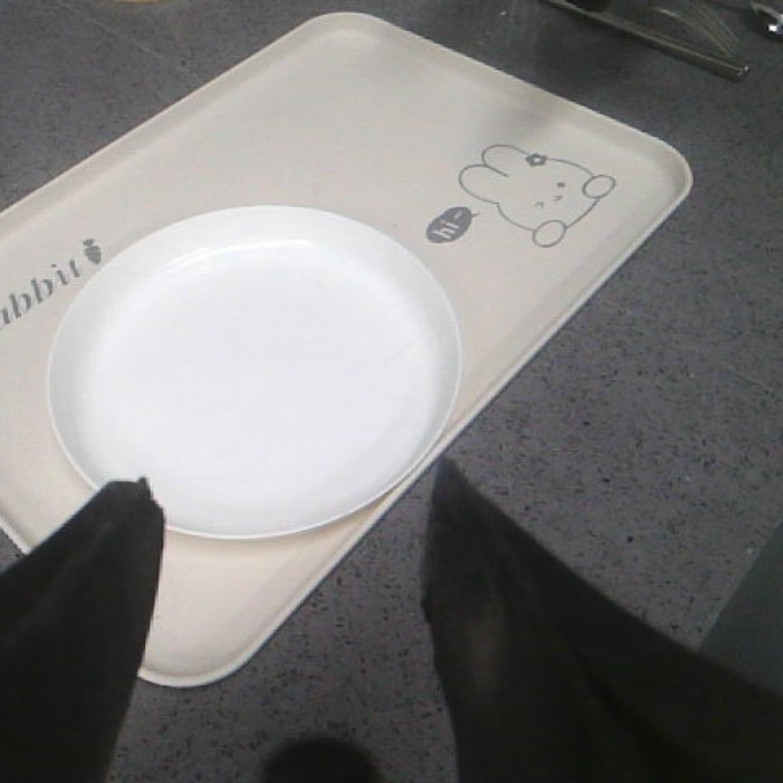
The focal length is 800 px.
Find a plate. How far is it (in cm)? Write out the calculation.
Pixel: (256, 362)
Endpoints: (49, 372), (459, 372)
Size in the image = 459 − 49 = 410 px
Real size ≈ 18.1 cm
Depth = focal length × real size / size in the image = 800 × 18.1 / 410 = 35.3 cm
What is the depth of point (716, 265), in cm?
39.9
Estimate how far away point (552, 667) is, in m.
0.078
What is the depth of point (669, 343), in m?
0.372
